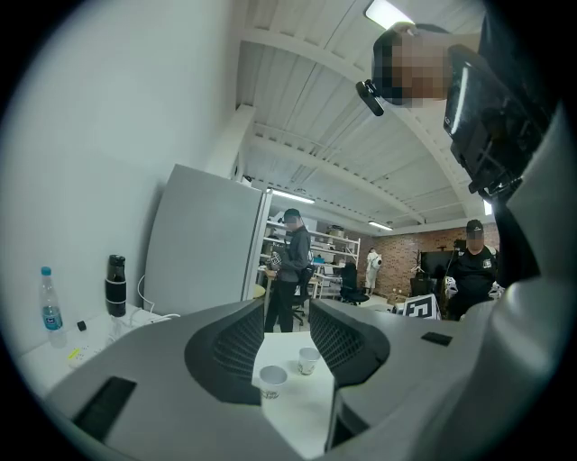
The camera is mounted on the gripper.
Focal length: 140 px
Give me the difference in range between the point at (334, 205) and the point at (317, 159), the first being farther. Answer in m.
Approximately 1.94 meters.
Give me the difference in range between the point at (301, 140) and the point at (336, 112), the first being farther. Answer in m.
Approximately 0.66 meters.
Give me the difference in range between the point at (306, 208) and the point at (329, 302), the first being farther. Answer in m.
Approximately 4.26 meters.
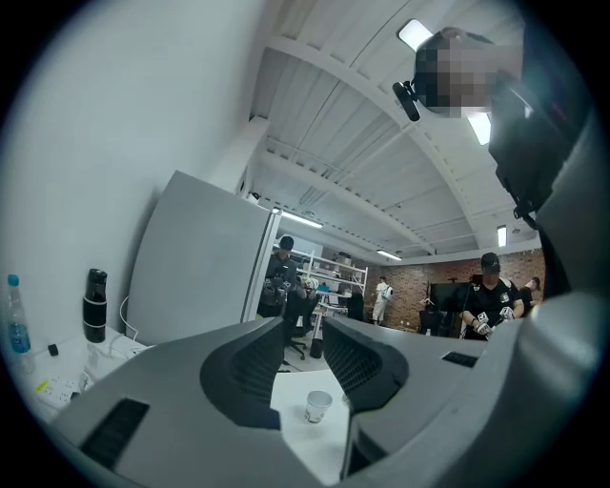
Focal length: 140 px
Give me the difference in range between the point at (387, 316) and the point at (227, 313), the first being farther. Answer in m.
Approximately 4.20 meters.
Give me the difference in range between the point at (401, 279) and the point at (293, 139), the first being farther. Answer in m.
Approximately 2.99 meters.
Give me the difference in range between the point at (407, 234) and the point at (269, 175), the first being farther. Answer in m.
Approximately 0.61 meters.
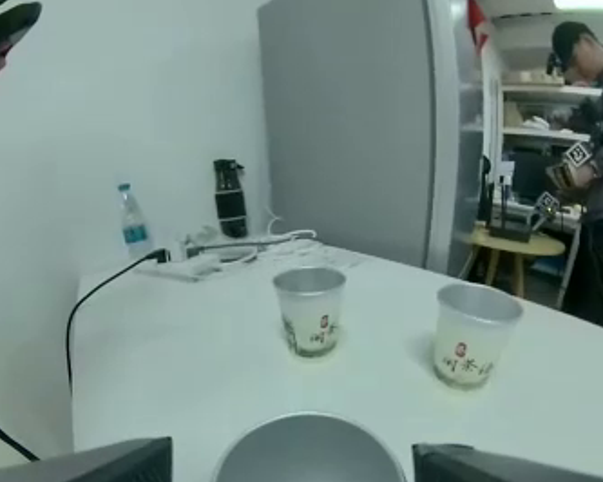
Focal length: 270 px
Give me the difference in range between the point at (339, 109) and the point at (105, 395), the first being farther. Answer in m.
Approximately 0.49 meters.
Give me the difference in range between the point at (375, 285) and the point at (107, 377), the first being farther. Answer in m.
Approximately 0.23 meters.
